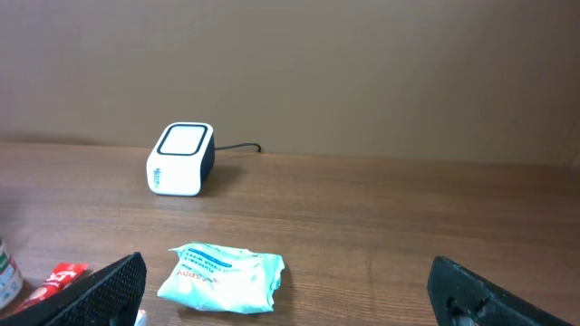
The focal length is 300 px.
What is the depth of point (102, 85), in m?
0.614
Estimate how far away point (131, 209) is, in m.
0.447
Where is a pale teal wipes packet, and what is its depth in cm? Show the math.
Pixel: (224, 277)
Endpoints: (171, 272), (278, 287)
Span in pixels = √((278 − 171)² + (287 − 272)²) = 108 px
True span ≈ 10.5 cm
Distance = focal length × true span / span in pixels = 300 × 10.5 / 108 = 29.2 cm
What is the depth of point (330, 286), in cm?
31.6
